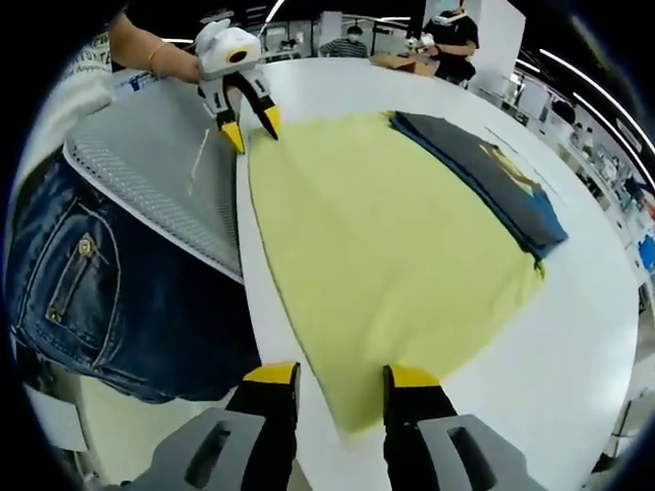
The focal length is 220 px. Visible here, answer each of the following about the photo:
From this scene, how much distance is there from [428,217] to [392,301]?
93 millimetres

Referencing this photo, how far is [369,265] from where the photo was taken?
0.157m

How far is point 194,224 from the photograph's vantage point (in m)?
0.130

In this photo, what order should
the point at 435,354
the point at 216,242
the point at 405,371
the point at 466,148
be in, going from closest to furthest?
the point at 405,371 < the point at 435,354 < the point at 216,242 < the point at 466,148

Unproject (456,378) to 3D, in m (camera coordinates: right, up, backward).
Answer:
(0.079, -0.077, -0.115)

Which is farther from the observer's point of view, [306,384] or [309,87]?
[309,87]

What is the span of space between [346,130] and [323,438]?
344mm

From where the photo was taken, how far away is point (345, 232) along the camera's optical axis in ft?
0.564

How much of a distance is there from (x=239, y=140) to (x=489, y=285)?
31.9 cm

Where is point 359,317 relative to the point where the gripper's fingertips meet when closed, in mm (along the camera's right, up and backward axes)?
(2, 21, -9)

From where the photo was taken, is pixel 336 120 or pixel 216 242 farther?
pixel 336 120

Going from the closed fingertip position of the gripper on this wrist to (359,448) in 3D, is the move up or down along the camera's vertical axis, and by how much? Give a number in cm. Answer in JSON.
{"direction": "down", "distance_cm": 5.3}

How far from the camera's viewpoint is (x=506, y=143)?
350 millimetres

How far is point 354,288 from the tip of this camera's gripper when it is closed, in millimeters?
43

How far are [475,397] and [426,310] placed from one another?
0.250ft

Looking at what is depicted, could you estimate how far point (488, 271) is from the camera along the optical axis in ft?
0.520

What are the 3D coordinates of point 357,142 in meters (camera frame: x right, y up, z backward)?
(0.025, 0.159, -0.251)

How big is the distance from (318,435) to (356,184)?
0.689 feet

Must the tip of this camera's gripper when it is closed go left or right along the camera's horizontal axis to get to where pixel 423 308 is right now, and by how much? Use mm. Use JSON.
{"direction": "right", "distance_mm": 48}

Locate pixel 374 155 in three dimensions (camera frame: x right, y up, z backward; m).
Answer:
(0.043, 0.130, -0.235)

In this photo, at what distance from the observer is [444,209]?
0.636ft

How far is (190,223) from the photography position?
0.125 m

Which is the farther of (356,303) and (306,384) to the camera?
(356,303)

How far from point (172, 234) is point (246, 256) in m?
0.062

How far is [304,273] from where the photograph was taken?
0.152 m

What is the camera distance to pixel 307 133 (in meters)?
0.263

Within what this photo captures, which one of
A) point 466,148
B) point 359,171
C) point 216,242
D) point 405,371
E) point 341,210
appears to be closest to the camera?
point 405,371
